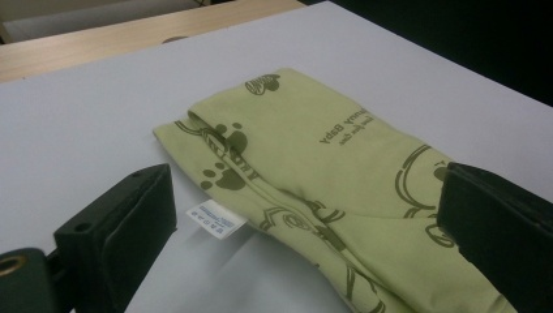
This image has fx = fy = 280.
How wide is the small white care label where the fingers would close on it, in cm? The width across the small white care label works out to 2.5 cm.
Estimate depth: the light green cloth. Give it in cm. The distance between the lens and the light green cloth is 18.2 cm.
